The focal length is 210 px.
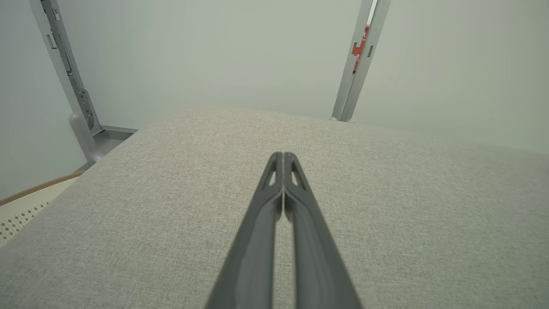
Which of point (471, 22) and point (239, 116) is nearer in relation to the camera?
point (239, 116)

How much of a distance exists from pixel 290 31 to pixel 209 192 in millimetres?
582

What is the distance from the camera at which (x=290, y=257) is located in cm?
20.0

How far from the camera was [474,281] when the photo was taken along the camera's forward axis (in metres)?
0.193

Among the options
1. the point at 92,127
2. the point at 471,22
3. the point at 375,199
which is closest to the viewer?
the point at 375,199

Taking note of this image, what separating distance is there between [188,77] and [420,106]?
0.832 metres

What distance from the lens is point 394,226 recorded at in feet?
0.768

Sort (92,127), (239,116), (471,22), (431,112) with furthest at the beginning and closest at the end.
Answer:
(92,127) > (431,112) > (471,22) > (239,116)

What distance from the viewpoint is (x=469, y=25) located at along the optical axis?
1.955ft

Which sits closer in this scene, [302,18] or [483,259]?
[483,259]

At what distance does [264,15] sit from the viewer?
62.4 centimetres

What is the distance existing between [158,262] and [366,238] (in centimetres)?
20.5

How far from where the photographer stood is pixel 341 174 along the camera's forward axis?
0.973 ft

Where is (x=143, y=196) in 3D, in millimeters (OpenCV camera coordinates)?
(-153, 56, 243)

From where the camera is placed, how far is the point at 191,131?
37.2 cm

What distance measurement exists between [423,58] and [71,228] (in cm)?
89.9

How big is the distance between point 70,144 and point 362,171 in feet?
2.621

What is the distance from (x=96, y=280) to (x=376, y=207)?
0.290m

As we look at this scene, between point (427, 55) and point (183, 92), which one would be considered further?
point (183, 92)

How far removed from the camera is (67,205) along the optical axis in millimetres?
229

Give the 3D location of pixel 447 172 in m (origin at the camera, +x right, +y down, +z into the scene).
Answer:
(0.276, 0.039, 0.328)

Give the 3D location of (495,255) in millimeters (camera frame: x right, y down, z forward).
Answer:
(240, 117, 214)

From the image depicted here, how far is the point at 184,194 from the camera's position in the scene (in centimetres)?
24.9
